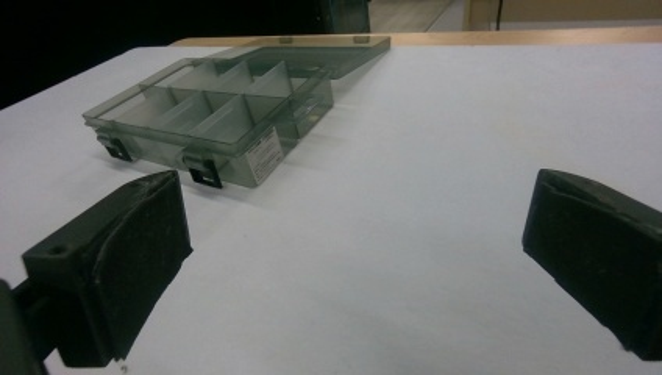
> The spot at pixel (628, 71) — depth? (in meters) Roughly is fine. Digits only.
0.27
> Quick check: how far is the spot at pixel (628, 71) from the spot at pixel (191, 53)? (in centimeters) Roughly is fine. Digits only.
55
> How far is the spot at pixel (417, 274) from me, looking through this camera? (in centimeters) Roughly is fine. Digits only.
17
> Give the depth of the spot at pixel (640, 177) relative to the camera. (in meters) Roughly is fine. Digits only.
0.19
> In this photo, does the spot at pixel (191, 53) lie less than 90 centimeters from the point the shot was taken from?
Yes.
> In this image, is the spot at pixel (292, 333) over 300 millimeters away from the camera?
No.
